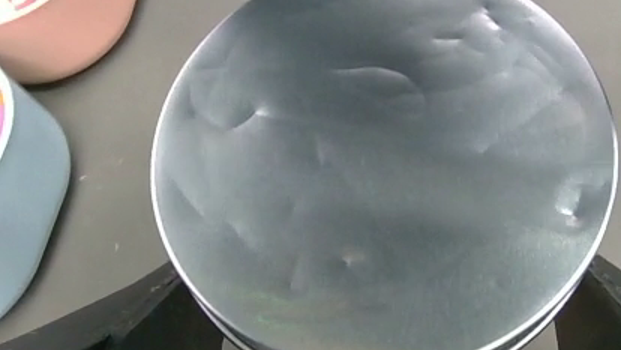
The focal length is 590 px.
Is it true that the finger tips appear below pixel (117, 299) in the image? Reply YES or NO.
NO
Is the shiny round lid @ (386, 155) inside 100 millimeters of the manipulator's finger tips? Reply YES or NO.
YES
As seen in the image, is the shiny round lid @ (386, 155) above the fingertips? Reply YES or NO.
YES
